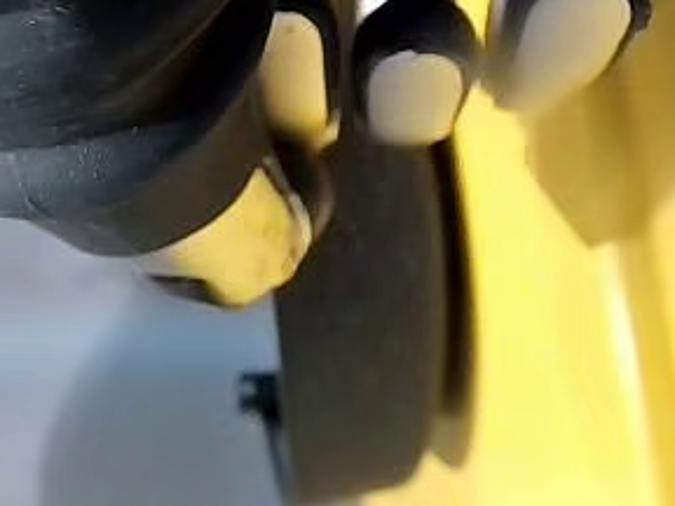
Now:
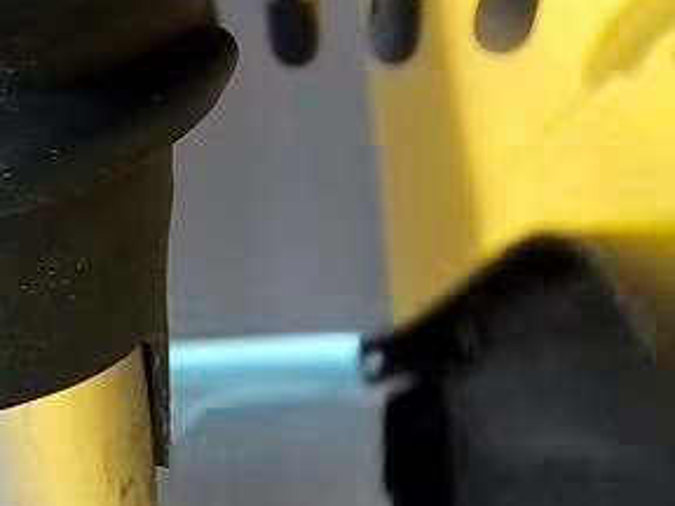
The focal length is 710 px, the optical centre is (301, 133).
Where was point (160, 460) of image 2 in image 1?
on the gripper
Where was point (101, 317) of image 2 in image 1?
on the gripper
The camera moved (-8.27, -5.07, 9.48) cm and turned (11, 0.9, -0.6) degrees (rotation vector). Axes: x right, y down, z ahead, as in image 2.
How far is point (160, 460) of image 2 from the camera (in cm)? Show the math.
Match in image 1: it moves with the camera, so can't triangulate
Depth by eye ≈ 10.1 cm
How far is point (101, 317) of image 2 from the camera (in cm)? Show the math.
Match in image 1: it moves with the camera, so can't triangulate
Depth by eye ≈ 7.8 cm
